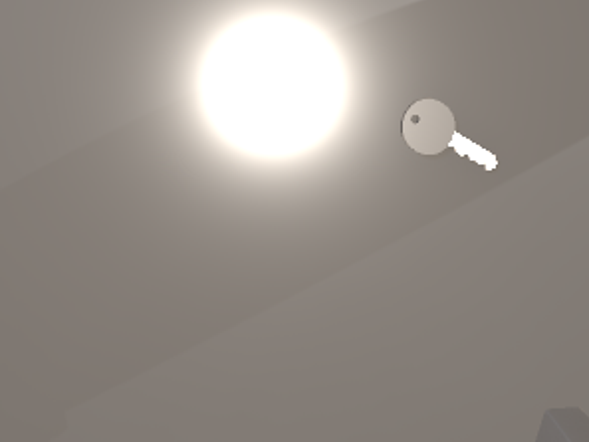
distance from camera to the point at <179, 278> (cm): 27.0
range to the point at <395, 157> (cm): 26.9
distance from camera to the key at <439, 131> (cm): 26.5
nearest to cam (the point at <20, 104>|the point at <502, 264>): point at <20, 104>
